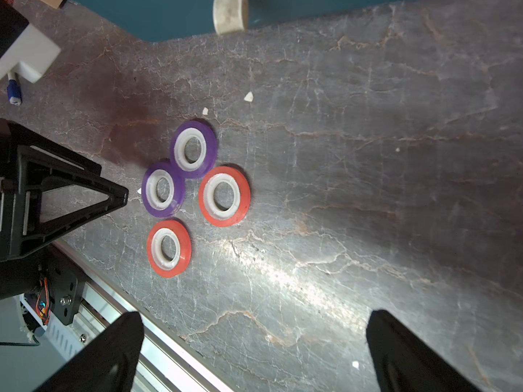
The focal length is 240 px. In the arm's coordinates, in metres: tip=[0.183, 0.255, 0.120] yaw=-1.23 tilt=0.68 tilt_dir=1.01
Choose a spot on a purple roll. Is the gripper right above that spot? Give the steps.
Purple roll: at (193, 129)
Spot straight below the gripper: (315, 262)
Gap right in the picture ≈ -0.114 m
Gap up in the picture ≈ 0.110 m
Picture right, in the arm's axes = (cos(yaw), sin(yaw)) = (cos(-1.23), sin(-1.23)) = (0.334, -0.942)
Picture up, in the arm's axes = (-sin(yaw), cos(yaw)) = (0.942, 0.334)
Move = gap right × picture right + gap up × picture up = -0.114 × (0.334, -0.942) + 0.110 × (0.942, 0.334) = (0.066, 0.144) m
New position = tip + move = (0.183, 0.255) + (0.066, 0.144) = (0.249, 0.399) m
Length of the move = √(0.066² + 0.144²) = 0.158 m
Lined up (within 0.02 m)? 0.158 ≥ 0.02, so no
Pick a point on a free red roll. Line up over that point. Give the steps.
Free red roll: at (167, 266)
Spot straight below the gripper: (315, 262)
Gap right in the picture ≈ -0.150 m
Gap up in the picture ≈ -0.019 m
Picture right, in the arm's axes = (cos(yaw), sin(yaw)) = (cos(-1.23), sin(-1.23)) = (0.334, -0.942)
Picture up, in the arm's axes = (-sin(yaw), cos(yaw)) = (0.942, 0.334)
Move = gap right × picture right + gap up × picture up = -0.150 × (0.334, -0.942) + (-0.019) × (0.942, 0.334) = (-0.068, 0.135) m
New position = tip + move = (0.183, 0.255) + (-0.068, 0.135) = (0.115, 0.390) m
Length of the move = √((-0.068)² + 0.135²) = 0.151 m
Lined up before moving (within 0.02 m)? 0.151 ≥ 0.02, so no
